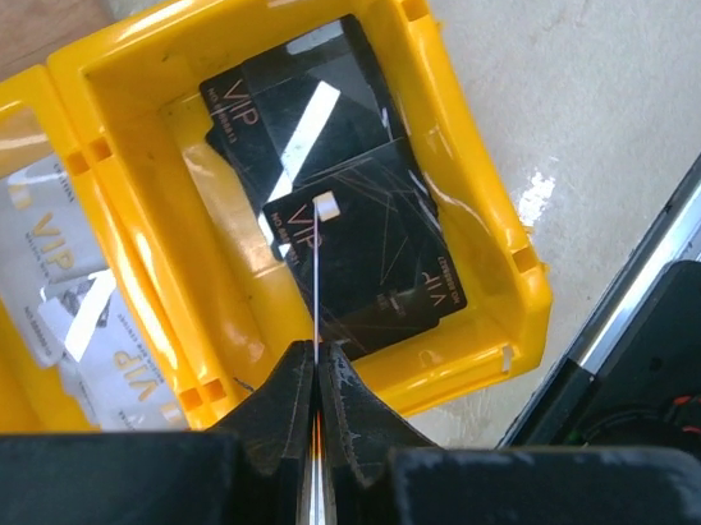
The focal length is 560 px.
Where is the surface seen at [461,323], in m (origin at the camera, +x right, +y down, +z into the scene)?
(0.050, 0.028, 0.255)

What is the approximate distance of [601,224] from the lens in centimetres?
26.3

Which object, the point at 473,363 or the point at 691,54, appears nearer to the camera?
the point at 473,363

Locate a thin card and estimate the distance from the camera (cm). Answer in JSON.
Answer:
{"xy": [315, 282], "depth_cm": 24.6}

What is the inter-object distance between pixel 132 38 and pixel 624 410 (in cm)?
25.7

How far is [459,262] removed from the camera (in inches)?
10.26

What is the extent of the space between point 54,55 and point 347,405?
0.153 meters

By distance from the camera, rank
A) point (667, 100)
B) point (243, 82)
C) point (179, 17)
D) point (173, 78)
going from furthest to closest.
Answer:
point (667, 100)
point (243, 82)
point (173, 78)
point (179, 17)

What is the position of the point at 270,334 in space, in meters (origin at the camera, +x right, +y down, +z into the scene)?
(-0.037, 0.033, 0.257)

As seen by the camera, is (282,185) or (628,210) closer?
(282,185)

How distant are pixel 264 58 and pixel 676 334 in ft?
0.736

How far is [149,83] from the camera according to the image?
0.208 m

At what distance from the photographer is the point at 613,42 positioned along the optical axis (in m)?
0.253

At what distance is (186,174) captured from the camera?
0.245m

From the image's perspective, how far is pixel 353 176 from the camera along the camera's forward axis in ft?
0.779

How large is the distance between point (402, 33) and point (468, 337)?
0.410 ft

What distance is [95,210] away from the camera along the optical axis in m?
0.180

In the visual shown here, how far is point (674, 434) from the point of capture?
0.246 m
